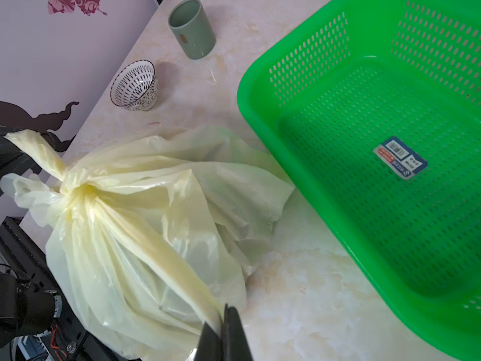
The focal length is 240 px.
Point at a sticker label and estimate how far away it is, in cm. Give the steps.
Location: (401, 159)
Endpoints: (391, 168), (409, 147)
Span in pixels = √((409 − 391)² + (168 − 147)²) = 28 px
Actual span ≈ 3.6 cm
Depth = focal length × actual span / span in pixels = 240 × 3.6 / 28 = 30.9 cm
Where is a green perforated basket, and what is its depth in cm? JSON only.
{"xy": [413, 65], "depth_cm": 34.5}
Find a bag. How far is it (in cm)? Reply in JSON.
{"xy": [179, 181], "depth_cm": 16.3}
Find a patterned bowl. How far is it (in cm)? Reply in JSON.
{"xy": [133, 88], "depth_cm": 56.5}
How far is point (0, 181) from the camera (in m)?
0.21
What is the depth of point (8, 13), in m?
0.50
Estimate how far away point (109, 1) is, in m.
0.64
